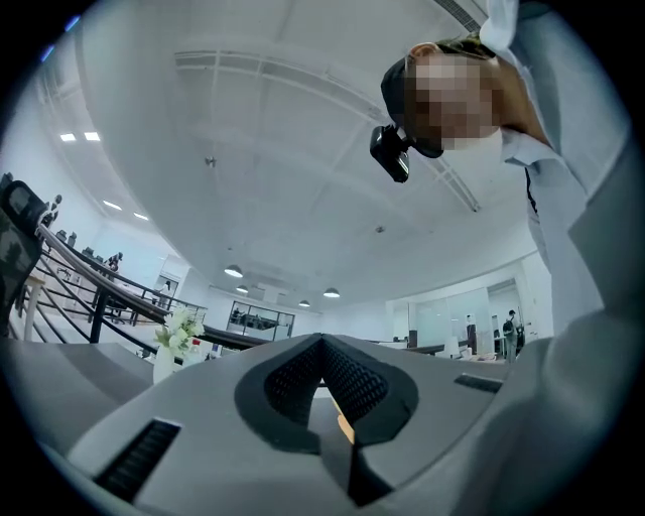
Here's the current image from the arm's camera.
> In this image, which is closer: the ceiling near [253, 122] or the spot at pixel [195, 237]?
the ceiling near [253, 122]
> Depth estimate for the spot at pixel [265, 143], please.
about 2.02 m
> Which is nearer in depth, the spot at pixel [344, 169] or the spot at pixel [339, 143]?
the spot at pixel [339, 143]
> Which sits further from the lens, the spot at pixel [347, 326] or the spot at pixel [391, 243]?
the spot at pixel [347, 326]
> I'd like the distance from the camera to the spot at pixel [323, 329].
about 6.72 m
